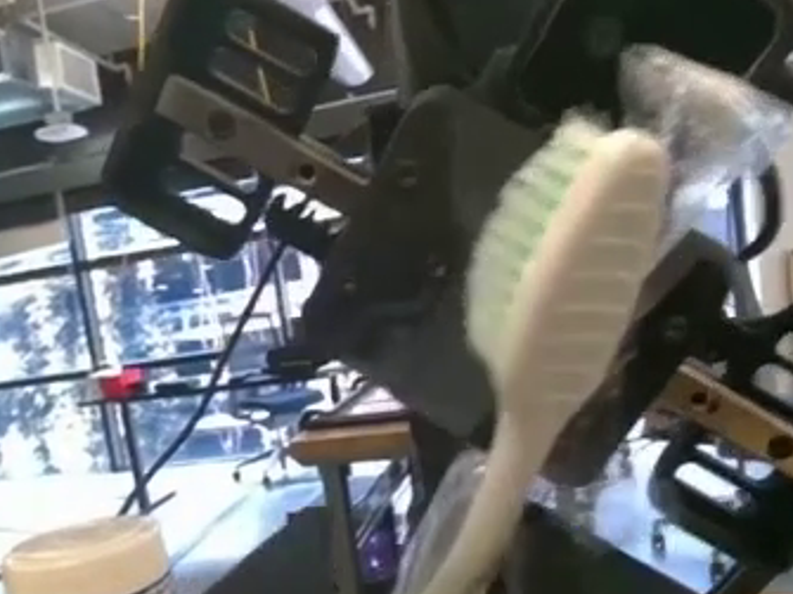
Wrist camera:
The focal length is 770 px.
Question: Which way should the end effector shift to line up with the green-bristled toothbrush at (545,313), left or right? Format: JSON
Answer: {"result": "right"}

